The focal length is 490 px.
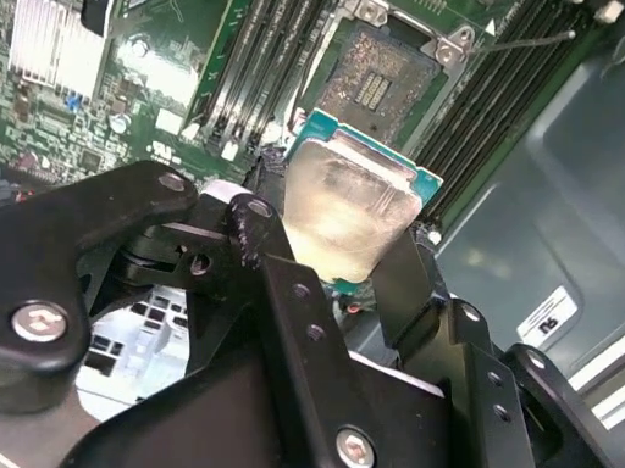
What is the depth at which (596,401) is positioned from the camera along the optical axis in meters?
0.182

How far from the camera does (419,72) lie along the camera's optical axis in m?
0.258

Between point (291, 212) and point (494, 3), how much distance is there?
17.5cm

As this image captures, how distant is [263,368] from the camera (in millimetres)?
75

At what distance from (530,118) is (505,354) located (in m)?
0.200

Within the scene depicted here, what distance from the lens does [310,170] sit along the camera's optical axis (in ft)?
0.455

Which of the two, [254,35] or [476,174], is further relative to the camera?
[476,174]

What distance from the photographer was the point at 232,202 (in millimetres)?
113

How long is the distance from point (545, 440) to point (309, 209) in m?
0.084

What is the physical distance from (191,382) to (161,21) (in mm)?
230

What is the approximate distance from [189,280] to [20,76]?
228 mm

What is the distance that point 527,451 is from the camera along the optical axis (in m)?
0.079

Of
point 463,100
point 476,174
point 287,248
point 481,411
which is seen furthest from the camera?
point 476,174

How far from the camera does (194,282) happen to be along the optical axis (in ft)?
0.346

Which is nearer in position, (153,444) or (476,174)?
(153,444)

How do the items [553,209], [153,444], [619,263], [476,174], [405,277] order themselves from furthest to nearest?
[476,174], [553,209], [619,263], [405,277], [153,444]

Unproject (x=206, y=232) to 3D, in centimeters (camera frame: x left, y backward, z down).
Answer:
(2.3, -10.4, 0.0)

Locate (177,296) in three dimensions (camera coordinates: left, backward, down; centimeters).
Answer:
(10.3, -37.0, 4.8)

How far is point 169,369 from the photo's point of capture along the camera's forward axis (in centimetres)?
27.6

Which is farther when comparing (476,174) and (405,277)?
(476,174)

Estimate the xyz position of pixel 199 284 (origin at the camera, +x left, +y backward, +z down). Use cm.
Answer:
(2.5, -10.6, 1.1)

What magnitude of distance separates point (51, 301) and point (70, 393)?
0.012 m

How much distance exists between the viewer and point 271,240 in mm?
102
